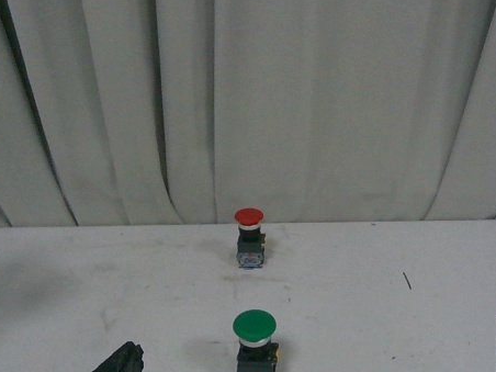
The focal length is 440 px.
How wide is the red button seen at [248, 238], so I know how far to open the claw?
0.035 m
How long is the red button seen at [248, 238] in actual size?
0.081 m
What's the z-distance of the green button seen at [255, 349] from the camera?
0.383 m
